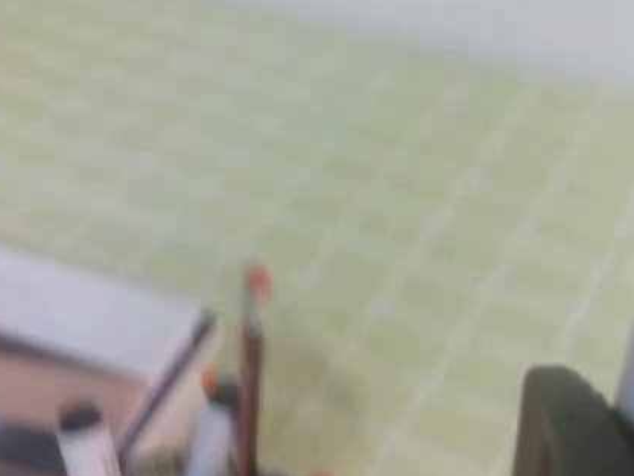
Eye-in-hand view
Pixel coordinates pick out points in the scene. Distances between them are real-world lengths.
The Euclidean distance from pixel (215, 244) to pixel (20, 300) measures 14.0 cm.
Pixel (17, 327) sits 40.7 cm from the camera.
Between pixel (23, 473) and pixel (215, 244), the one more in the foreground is pixel (23, 473).
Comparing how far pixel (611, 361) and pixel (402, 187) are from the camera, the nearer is pixel (611, 361).
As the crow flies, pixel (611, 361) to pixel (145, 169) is 29.7 cm.
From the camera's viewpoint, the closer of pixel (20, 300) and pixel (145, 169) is pixel (20, 300).
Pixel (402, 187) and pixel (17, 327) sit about 25.5 cm from each other.
